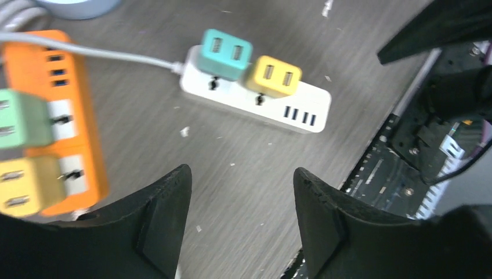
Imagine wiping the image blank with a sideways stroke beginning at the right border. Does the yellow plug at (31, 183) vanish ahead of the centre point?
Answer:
no
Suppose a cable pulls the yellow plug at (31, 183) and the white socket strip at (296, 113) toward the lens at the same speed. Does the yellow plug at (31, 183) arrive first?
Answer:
yes
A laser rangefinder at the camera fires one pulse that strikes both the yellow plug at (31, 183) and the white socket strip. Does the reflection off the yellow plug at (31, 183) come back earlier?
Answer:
yes
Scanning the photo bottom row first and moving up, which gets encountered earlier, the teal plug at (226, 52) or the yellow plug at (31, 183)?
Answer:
the yellow plug
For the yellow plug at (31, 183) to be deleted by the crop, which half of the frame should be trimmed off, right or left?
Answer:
left
